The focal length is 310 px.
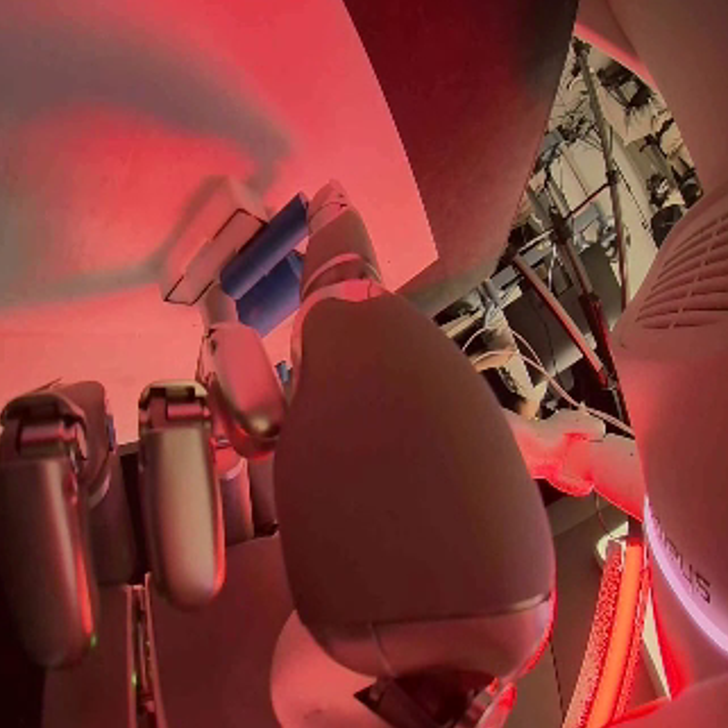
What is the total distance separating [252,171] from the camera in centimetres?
10.9

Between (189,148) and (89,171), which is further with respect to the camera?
(189,148)

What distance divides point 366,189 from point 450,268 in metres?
0.30

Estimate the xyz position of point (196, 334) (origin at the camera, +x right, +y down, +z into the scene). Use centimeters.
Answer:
(-11.6, -1.6, 18.9)

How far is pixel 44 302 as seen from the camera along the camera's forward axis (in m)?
0.08

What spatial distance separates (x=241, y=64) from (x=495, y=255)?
0.55 metres

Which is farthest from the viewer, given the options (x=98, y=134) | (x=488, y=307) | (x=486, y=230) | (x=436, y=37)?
(x=488, y=307)

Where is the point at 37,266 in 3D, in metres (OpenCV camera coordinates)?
(-0.121, -0.030, 0.067)

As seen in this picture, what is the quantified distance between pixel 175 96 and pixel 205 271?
0.07 metres

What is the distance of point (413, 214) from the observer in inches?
8.97

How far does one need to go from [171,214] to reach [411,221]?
184 millimetres

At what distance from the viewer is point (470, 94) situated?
143 mm

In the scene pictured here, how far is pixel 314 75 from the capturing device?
3.51 inches

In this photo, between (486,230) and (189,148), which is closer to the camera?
(189,148)

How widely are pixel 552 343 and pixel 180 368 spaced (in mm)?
1609

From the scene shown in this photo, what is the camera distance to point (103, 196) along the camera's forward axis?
0.233 feet

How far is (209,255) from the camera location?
0.386 feet

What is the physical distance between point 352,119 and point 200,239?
79 millimetres

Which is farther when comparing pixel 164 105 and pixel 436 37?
pixel 436 37

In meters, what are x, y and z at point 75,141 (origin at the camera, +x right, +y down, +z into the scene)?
(-0.080, -0.053, 0.051)

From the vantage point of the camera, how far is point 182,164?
0.09 meters

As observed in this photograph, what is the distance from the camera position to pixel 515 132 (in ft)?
0.67

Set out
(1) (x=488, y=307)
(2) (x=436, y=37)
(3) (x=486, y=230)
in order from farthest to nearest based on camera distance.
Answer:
(1) (x=488, y=307), (3) (x=486, y=230), (2) (x=436, y=37)
